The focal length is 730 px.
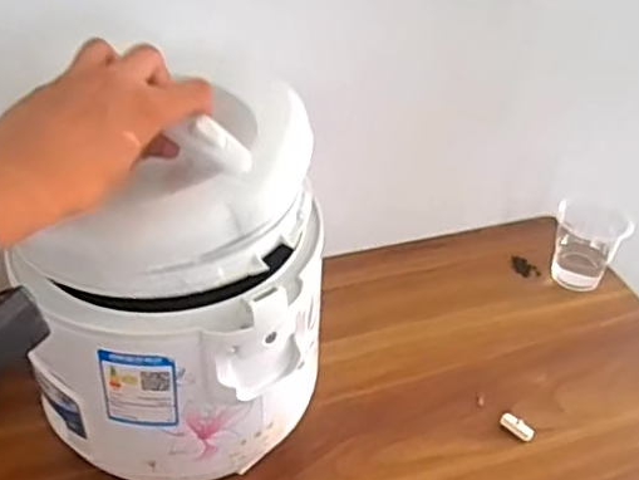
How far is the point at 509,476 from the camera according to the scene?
552mm

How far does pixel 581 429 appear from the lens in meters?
0.590

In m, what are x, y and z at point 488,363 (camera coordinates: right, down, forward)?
(0.149, 0.108, 0.645)

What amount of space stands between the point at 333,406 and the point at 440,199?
28.8cm

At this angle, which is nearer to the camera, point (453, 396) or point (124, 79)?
point (124, 79)

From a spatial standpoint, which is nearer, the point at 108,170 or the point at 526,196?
the point at 108,170

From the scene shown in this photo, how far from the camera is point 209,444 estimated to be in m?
0.491

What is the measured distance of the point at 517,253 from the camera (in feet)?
2.500

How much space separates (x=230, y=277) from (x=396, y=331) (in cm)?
26.0

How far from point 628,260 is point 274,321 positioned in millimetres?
649

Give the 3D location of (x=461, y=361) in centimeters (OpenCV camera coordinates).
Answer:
(12.5, 10.6, 64.5)

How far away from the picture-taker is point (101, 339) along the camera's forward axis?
1.399 feet

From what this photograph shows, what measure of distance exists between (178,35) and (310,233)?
291 millimetres

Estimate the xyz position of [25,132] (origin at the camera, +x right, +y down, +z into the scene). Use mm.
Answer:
(-148, -54, 371)

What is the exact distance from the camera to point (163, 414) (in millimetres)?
463

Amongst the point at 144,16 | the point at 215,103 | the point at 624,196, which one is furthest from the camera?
the point at 624,196

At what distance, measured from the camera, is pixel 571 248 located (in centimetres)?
72.6

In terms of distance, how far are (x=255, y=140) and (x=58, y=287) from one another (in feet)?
0.466

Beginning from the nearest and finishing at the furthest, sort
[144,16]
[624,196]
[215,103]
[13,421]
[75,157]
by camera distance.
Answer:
1. [75,157]
2. [215,103]
3. [13,421]
4. [144,16]
5. [624,196]

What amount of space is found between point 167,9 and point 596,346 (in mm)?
497

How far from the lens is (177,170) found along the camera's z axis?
0.469 metres

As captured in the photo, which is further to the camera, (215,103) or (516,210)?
(516,210)

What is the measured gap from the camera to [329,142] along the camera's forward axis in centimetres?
75.1
